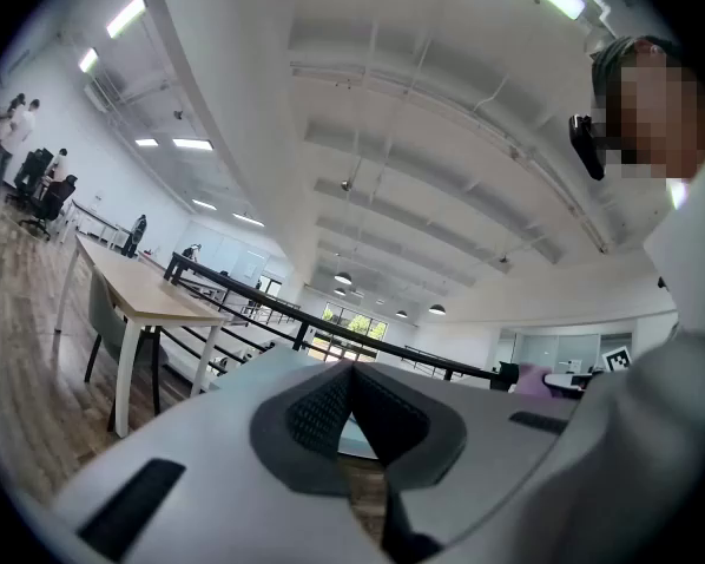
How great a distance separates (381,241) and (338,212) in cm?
154.0

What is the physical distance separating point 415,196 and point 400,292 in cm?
443.0

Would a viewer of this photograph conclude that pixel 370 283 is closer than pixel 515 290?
No

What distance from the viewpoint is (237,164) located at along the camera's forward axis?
1.576m

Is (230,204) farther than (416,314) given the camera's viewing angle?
No

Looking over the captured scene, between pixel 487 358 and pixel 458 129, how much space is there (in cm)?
566.2

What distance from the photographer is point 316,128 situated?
2341mm

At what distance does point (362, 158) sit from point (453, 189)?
161.9cm

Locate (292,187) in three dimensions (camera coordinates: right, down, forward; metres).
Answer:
(-1.135, -1.816, 3.058)

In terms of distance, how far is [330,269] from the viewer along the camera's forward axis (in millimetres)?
7379

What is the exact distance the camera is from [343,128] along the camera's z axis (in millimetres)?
2243

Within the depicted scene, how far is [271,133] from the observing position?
1.761 metres

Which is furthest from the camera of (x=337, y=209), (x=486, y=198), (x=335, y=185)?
(x=337, y=209)

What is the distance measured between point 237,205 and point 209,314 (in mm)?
5092

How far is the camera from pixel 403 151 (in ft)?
7.836

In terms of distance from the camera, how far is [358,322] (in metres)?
7.281

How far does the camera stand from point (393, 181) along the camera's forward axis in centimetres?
312.2

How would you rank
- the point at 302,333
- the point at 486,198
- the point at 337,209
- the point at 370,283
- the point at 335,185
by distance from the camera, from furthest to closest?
the point at 370,283
the point at 337,209
the point at 335,185
the point at 486,198
the point at 302,333

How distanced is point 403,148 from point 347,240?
11.541ft

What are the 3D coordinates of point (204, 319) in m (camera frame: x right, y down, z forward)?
(-0.937, 0.242, 0.927)

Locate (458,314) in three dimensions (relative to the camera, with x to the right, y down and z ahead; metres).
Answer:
(3.731, 1.162, 5.761)

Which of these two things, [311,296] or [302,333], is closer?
[302,333]

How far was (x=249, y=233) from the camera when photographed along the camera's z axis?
524.1 centimetres
